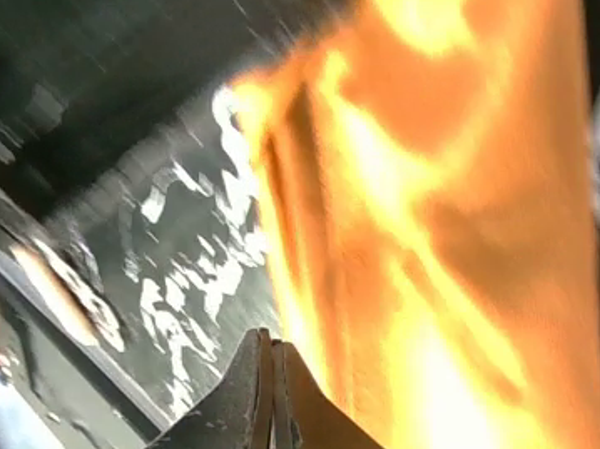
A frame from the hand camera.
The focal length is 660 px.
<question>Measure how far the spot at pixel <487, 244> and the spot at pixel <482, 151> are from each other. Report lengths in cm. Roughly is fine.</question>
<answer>Around 2 centimeters, point to point.</answer>
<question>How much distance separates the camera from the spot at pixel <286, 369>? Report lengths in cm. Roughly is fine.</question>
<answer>I'd say 12 centimeters.</answer>
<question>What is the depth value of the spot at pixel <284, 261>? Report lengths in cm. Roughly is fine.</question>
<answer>Around 18 centimeters.</answer>
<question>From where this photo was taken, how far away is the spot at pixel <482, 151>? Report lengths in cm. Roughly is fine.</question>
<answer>13 centimeters.</answer>
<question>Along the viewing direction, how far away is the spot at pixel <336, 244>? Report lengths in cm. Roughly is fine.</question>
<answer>17 centimeters, roughly.</answer>
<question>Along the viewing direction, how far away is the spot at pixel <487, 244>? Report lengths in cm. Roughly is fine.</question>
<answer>Maybe 14 centimeters.</answer>
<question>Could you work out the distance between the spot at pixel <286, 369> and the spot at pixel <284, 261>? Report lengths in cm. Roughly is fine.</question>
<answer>Estimated: 6 centimeters.</answer>
